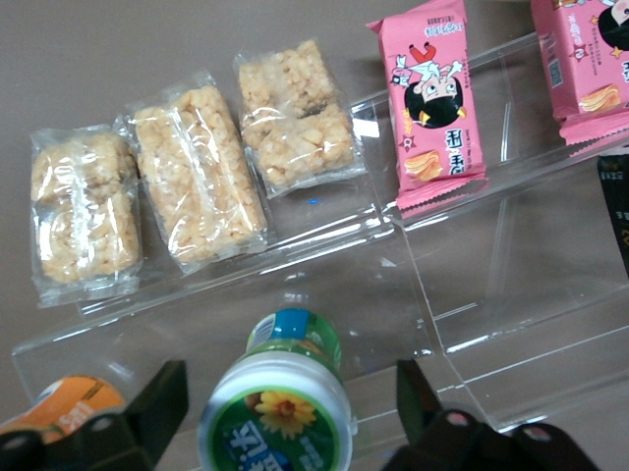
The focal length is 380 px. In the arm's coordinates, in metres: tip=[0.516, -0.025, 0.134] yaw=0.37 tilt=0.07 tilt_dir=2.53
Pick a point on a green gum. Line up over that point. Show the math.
Green gum: pixel (278, 412)
Going straight down, the gripper lands at: (295, 365)
Gap right in the picture ≈ -0.003 m
Gap up in the picture ≈ -0.004 m
Picture right, in the arm's axes = (cos(yaw), sin(yaw)) = (cos(0.37), sin(0.37)) = (0.932, 0.362)
Picture up, in the arm's axes = (-sin(yaw), cos(yaw)) = (-0.362, 0.932)
Move = gap right × picture right + gap up × picture up = -0.003 × (0.932, 0.362) + (-0.004) × (-0.362, 0.932) = (-0.001, -0.005) m
Target = tip + move = (0.516, -0.025) + (-0.001, -0.005) = (0.515, -0.030) m
Length of the move = √((-0.001)² + (-0.005)²) = 0.005 m
Already lined up (within 0.02 m)? 0.005 < 0.02, so yes
